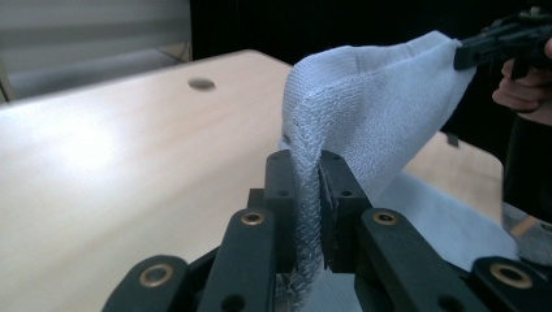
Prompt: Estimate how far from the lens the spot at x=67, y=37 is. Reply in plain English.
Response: Along the camera's viewing axis, the spot at x=67, y=37 is 127.0 cm out.

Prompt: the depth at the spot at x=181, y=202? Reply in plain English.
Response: From where the picture was taken, the spot at x=181, y=202 is about 30.6 cm away.

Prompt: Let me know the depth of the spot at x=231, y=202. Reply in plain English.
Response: The spot at x=231, y=202 appears at a camera distance of 31.9 cm.

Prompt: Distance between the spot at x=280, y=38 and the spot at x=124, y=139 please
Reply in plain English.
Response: The straight-line distance between the spot at x=280, y=38 and the spot at x=124, y=139 is 117.1 cm.

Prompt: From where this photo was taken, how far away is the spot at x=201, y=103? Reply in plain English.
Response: The spot at x=201, y=103 appears at a camera distance of 47.4 cm.

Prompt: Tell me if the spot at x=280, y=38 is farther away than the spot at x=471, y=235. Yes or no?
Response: yes

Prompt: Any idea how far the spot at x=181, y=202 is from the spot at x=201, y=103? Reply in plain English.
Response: Measured in 3D, the distance from the spot at x=181, y=202 to the spot at x=201, y=103 is 21.9 cm.

